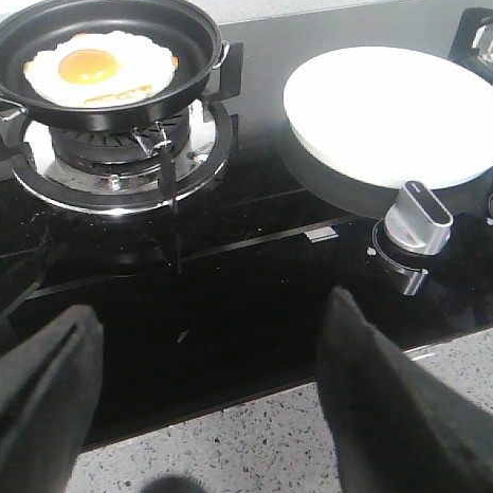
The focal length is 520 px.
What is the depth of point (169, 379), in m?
0.29
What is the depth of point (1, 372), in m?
0.08
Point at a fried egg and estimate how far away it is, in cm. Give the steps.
Position in the image: (119, 68)
Endpoints: (26, 76), (177, 63)
Apparent size = sqrt((177 - 26)^2 + (76 - 63)^2) = 152 px
True size: about 10.6 cm
Distance = focal length * true size / apparent size = 520 * 10.6 / 152 = 36.3 cm
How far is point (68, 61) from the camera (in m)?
0.37
